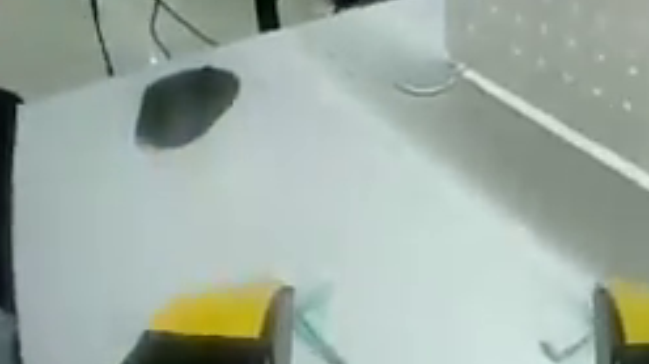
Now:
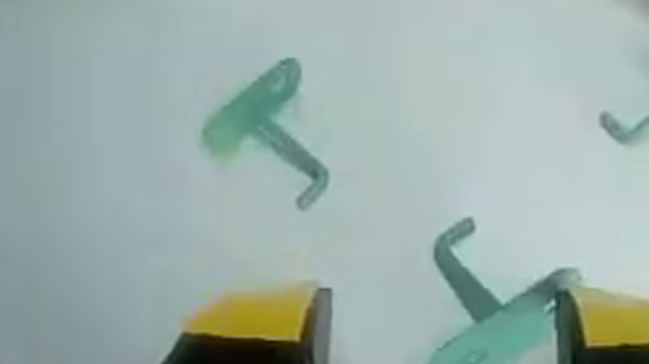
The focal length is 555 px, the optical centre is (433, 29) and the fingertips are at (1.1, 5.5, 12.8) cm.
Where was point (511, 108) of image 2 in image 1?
[484, 336]
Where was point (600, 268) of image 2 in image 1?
out of view
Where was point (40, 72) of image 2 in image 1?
[87, 240]
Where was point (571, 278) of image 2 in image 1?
out of view
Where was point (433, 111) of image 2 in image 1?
[426, 331]
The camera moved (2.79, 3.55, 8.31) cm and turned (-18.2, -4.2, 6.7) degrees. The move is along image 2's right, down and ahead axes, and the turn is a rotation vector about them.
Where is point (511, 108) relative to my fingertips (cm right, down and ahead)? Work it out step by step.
In image 1: (484, 336)
Lens distortion: too large to triangulate
Estimated depth ≈ 18.6 cm
Right of the camera = (x - centre x) * depth / focal length = (511 - 433) * 18.6 / 555 = 2.6 cm
Down from the camera = (y - centre y) * depth / focal length = (108 - 29) * 18.6 / 555 = 2.6 cm
Offset = (right, down, depth) - fingertips = (2.6, 2.6, 18.6) - (1.1, 5.5, 12.8) = (1.5, -2.9, 5.8) cm
Between the fingers? no
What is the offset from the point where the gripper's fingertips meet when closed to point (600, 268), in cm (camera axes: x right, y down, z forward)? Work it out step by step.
In image 1: out of view, so can't triangulate
Estimated depth ≈ 13.8 cm
Right of the camera ≈ 4.6 cm
Down from the camera ≈ 6.6 cm
Offset = (right, down, depth) - fingertips = (4.6, 6.6, 13.8) - (1.1, 5.5, 12.8) = (3.5, 1.1, 1.0) cm
Between the fingers? maybe
